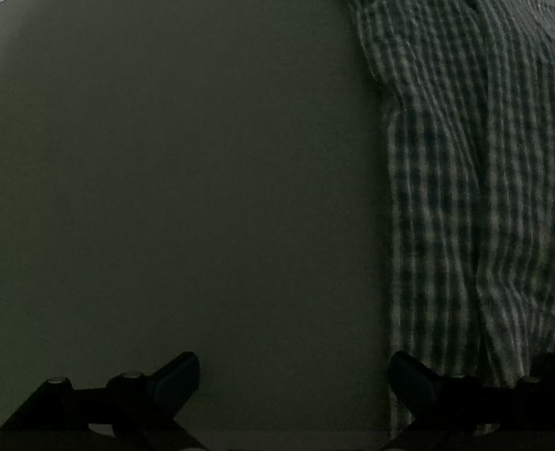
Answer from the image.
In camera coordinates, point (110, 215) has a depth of 177 millimetres.
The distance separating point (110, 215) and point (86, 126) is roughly 74 millimetres.
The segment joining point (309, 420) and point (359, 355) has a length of 39 millimetres.
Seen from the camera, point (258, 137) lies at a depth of 190 millimetres.
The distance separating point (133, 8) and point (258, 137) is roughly 201 millimetres.
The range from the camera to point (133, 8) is 249 millimetres.
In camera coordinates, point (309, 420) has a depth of 141 millimetres.
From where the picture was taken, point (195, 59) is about 216 millimetres away.
